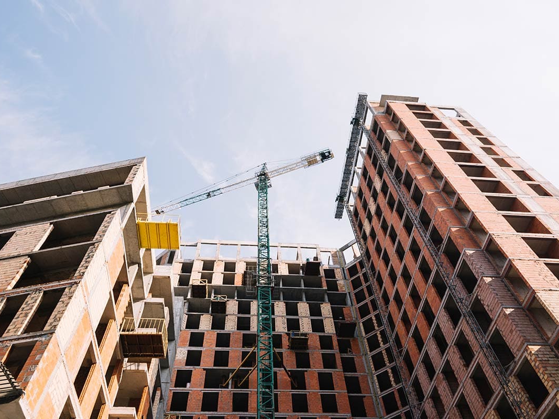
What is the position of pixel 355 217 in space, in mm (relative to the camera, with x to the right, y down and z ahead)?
(9527, 1011, 51433)

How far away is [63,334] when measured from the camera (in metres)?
16.1

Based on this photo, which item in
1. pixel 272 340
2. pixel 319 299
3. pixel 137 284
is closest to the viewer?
pixel 137 284

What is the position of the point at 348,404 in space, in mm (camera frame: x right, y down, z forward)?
(6023, 17105, 36239)

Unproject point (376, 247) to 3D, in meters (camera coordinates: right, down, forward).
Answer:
(10.24, 4.04, 43.40)

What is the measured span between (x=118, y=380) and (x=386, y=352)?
1079 inches

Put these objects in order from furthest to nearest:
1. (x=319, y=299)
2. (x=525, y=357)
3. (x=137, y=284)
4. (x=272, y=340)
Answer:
(x=319, y=299), (x=272, y=340), (x=137, y=284), (x=525, y=357)

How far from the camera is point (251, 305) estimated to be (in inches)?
1807

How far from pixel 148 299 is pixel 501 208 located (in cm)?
2514

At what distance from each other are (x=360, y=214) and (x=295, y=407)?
2253 centimetres

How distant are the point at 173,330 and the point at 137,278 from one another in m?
8.62

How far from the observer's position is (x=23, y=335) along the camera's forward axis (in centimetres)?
1551

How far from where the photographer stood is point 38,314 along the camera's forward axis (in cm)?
1889

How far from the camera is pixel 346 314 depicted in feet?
156

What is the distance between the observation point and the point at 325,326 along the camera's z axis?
44.2m

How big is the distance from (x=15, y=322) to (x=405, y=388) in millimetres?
27803

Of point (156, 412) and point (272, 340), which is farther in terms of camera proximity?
point (272, 340)

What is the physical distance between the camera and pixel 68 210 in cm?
2459

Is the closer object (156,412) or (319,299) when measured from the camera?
(156,412)

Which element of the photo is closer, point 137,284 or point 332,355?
point 137,284

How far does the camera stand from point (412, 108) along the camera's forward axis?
43307mm

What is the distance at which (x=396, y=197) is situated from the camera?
38.0m

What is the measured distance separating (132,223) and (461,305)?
20.7 meters
